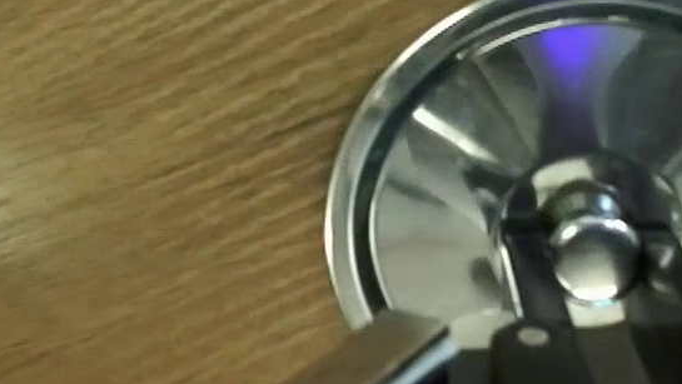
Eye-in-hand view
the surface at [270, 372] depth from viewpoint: 19.4 cm
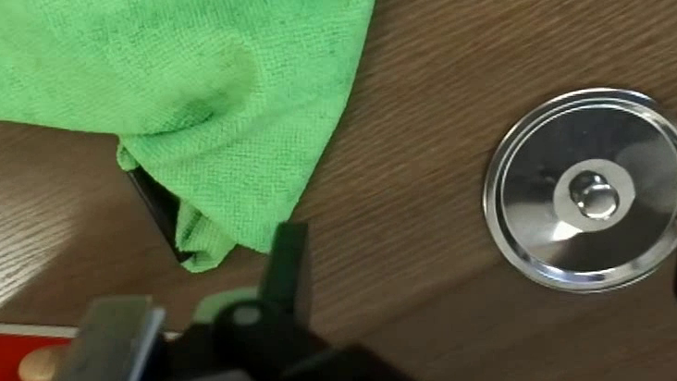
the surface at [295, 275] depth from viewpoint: 12.7 cm
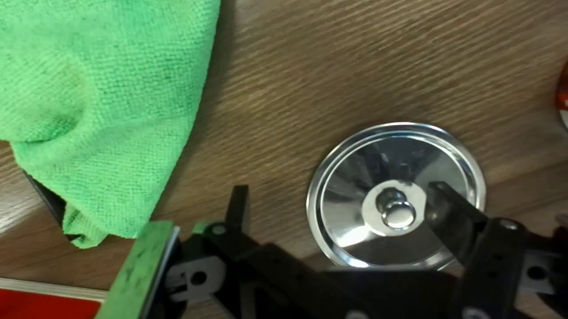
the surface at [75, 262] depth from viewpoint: 21.7 cm
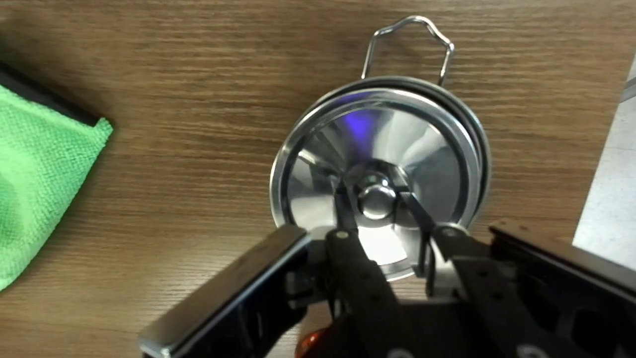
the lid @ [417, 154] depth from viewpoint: 16.8 cm
